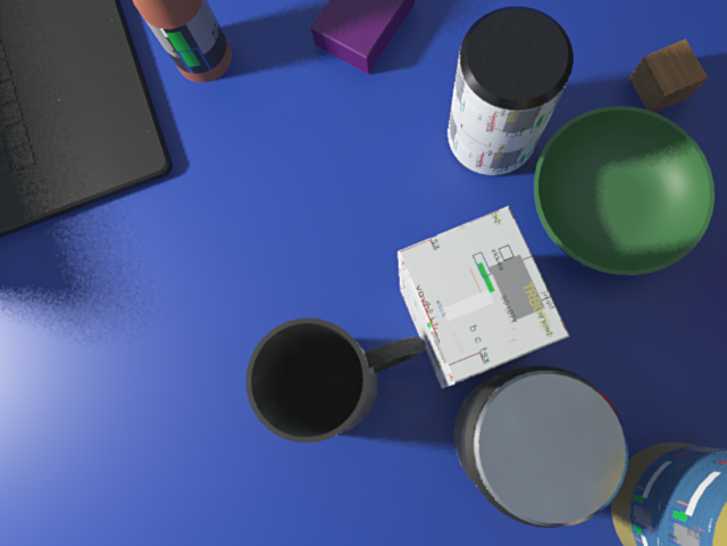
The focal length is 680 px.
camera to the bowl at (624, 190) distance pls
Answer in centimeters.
~49.3cm
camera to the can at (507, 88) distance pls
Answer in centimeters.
~38.9cm
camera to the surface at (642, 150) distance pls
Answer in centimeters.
~49.1cm
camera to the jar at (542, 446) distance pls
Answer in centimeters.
~35.5cm
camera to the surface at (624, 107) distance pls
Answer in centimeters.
~47.3cm
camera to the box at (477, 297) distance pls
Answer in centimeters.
~35.9cm
